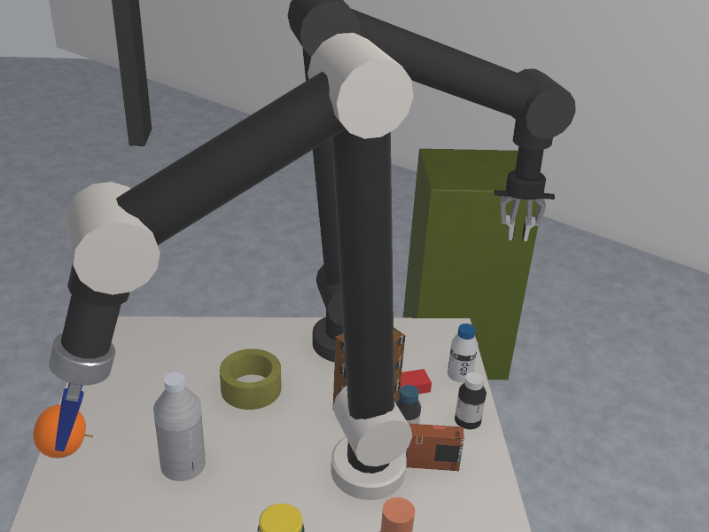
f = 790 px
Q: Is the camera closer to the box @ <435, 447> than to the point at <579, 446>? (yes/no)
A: Yes
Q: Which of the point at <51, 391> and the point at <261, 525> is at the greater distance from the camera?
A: point at <51, 391>
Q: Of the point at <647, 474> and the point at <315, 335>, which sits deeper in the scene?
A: point at <647, 474>
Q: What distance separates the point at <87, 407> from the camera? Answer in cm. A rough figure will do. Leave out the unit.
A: 134
